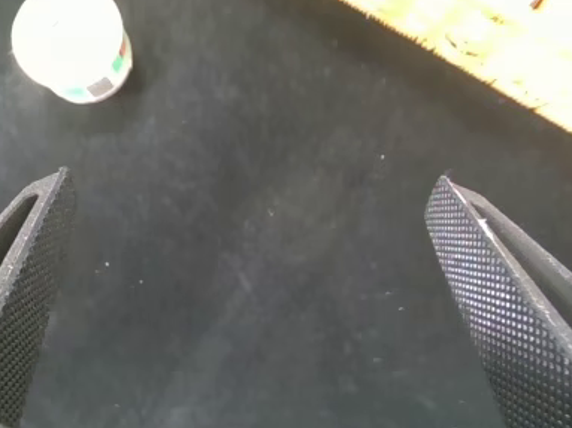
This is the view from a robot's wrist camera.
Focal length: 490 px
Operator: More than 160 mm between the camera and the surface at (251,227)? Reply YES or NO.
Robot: YES.
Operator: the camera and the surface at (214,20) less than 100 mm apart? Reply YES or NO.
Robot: NO.
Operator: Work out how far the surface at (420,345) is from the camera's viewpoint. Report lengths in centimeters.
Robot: 29.8 cm.
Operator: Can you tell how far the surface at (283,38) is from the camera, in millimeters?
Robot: 314 mm.
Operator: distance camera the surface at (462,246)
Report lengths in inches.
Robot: 4.7 in.
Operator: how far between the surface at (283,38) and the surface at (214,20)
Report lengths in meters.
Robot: 0.046 m.
